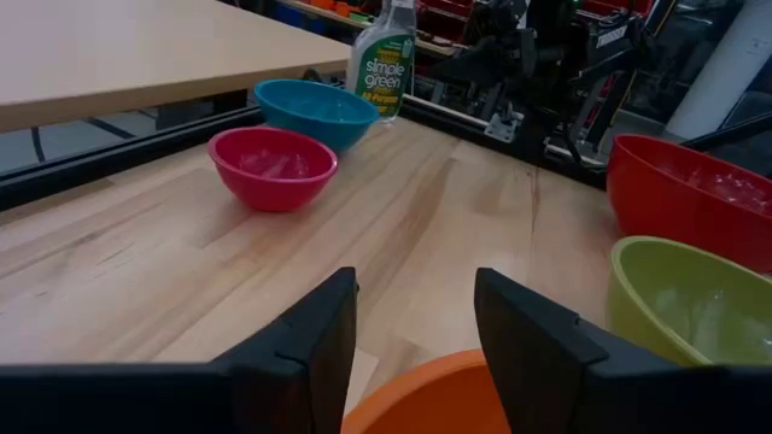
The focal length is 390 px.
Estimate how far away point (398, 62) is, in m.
0.641
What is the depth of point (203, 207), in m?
0.357
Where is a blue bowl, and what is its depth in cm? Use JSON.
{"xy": [326, 110], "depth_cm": 55.2}
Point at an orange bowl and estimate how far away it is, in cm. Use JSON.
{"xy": [438, 399], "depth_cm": 15.2}
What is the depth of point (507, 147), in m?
0.710
